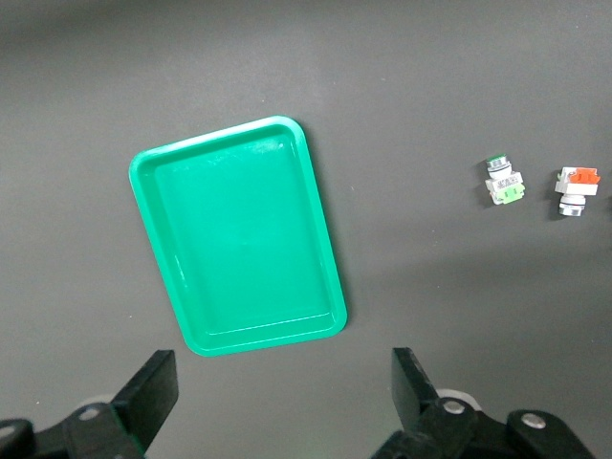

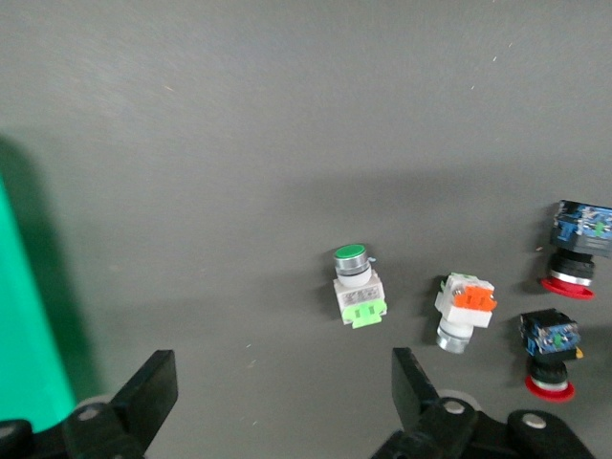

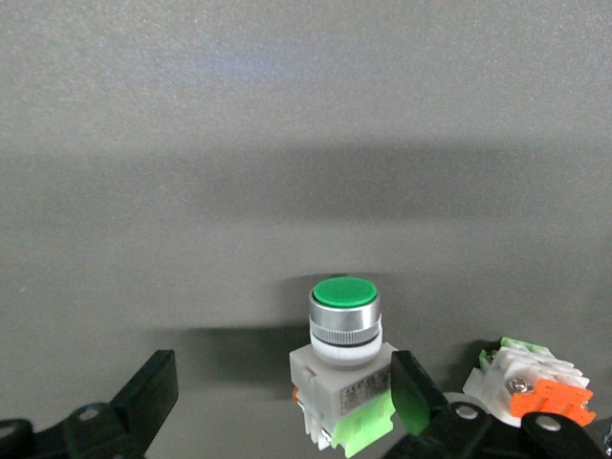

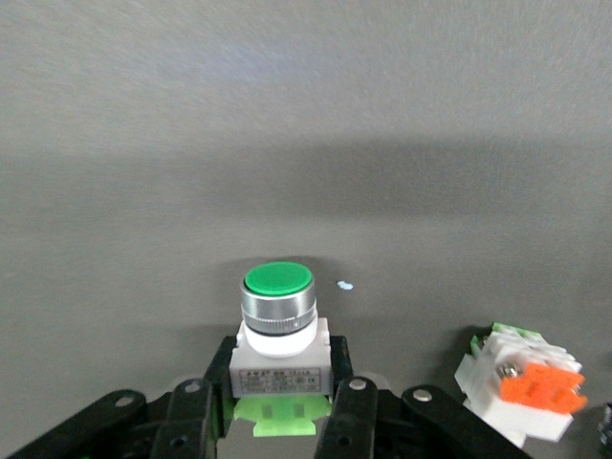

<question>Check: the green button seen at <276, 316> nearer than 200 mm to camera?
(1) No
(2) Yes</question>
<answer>(2) Yes</answer>
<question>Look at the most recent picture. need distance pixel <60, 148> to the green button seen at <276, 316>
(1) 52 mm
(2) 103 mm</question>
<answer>(2) 103 mm</answer>
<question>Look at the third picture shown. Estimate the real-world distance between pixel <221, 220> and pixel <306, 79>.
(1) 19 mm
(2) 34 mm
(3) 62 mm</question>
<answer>(3) 62 mm</answer>
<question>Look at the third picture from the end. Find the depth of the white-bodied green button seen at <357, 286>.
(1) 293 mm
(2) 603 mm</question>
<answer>(1) 293 mm</answer>
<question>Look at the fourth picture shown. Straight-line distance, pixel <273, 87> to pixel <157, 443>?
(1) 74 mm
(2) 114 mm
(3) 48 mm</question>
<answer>(2) 114 mm</answer>
